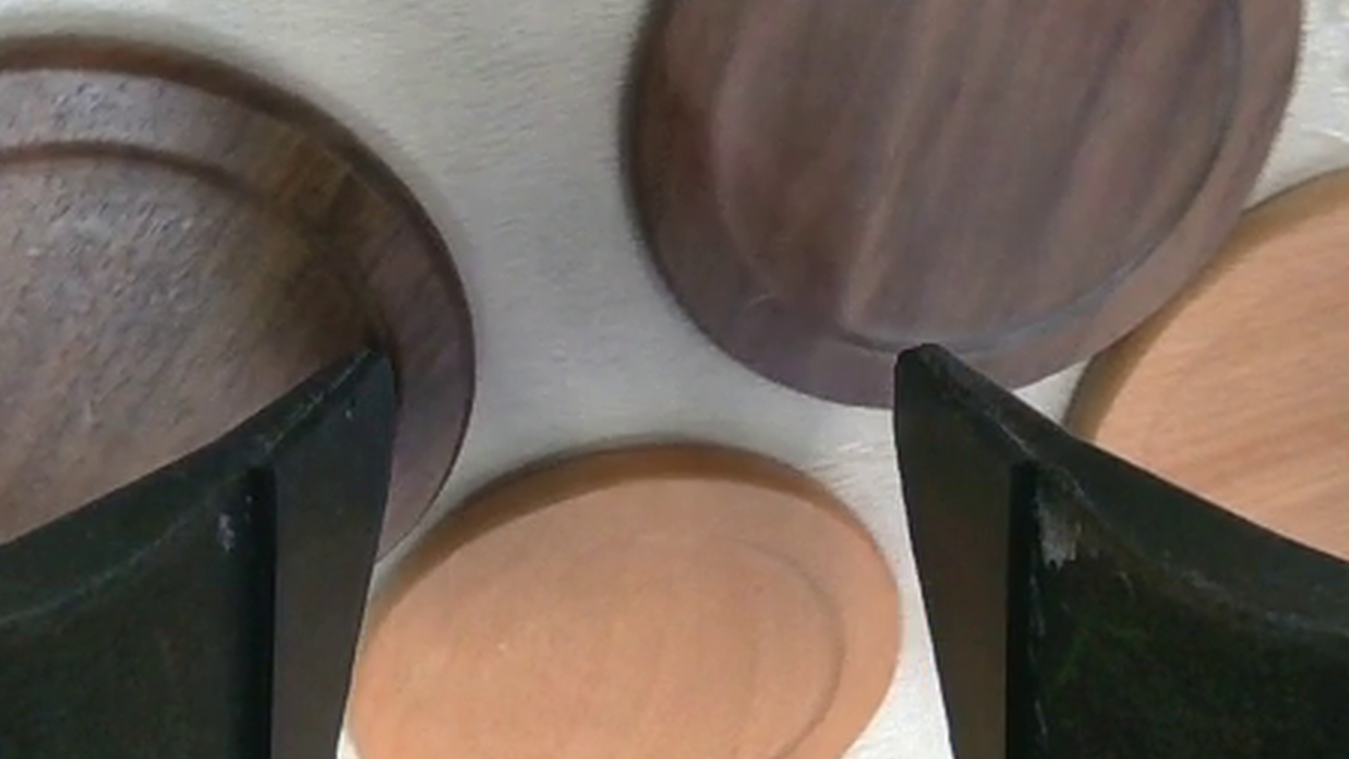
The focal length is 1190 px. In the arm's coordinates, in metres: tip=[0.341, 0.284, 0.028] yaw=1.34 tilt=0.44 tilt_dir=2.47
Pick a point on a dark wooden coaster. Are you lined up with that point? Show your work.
Dark wooden coaster: at (19, 269)
Spot straight below the gripper: (623, 310)
Offset right in the picture ≈ -0.071 m
Offset up in the picture ≈ 0.018 m
Picture right, in the arm's axes = (cos(yaw), sin(yaw)) = (cos(1.34), sin(1.34)) = (0.229, 0.973)
Picture up, in the arm's axes = (-sin(yaw), cos(yaw)) = (-0.973, 0.229)
Move = offset right × picture right + offset up × picture up = -0.071 × (0.229, 0.973) + 0.018 × (-0.973, 0.229) = (-0.034, -0.065) m
New position = tip + move = (0.341, 0.284) + (-0.034, -0.065) = (0.307, 0.219) m
Length of the move = √((-0.034)² + (-0.065)²) = 0.073 m
Lined up (within 0.02 m)? 0.073 ≥ 0.02, so no
